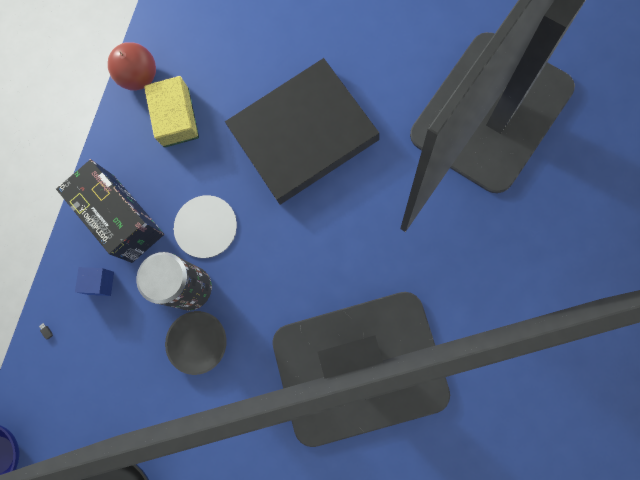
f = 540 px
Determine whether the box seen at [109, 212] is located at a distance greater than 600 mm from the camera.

yes

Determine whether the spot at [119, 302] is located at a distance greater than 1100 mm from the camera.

no

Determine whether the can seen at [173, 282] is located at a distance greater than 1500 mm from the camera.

no

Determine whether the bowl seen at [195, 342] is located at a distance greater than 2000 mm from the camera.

no

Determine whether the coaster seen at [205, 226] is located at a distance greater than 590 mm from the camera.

yes

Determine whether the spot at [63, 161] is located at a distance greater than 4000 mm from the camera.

no

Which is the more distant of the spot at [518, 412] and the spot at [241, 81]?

the spot at [241, 81]

